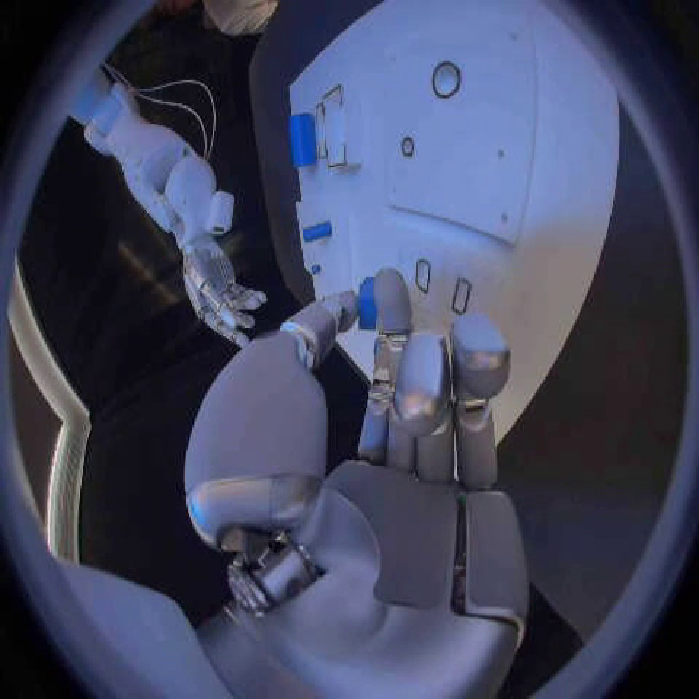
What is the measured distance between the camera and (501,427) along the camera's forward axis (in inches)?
5.62

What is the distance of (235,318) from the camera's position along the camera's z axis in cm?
26.2

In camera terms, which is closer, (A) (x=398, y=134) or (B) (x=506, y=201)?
(B) (x=506, y=201)

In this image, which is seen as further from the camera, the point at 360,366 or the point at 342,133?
the point at 360,366

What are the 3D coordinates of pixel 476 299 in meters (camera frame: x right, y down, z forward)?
(0.089, -0.030, 0.125)

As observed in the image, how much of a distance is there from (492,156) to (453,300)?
8.7 cm

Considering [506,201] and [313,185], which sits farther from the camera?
[313,185]

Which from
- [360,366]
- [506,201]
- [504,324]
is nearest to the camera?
[506,201]

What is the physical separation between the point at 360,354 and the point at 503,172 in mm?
268

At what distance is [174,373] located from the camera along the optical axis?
78.1 cm

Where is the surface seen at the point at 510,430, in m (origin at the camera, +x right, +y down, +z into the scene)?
(0.137, 0.055, 0.136)

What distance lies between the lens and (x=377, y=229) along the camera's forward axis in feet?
0.595

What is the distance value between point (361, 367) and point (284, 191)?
0.307 metres

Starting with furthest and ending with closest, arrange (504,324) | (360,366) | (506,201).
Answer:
(360,366), (504,324), (506,201)

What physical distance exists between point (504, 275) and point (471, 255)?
0.026 metres

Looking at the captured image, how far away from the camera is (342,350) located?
1.201 feet

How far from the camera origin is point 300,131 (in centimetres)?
18.5

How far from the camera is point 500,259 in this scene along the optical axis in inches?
4.03

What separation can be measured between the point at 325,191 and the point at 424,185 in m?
0.155

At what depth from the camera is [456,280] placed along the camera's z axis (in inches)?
5.23

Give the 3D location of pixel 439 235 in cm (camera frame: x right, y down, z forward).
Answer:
(6.5, -7.0, 13.2)

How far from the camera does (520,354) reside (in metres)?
0.111

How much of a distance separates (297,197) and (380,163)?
0.203 meters
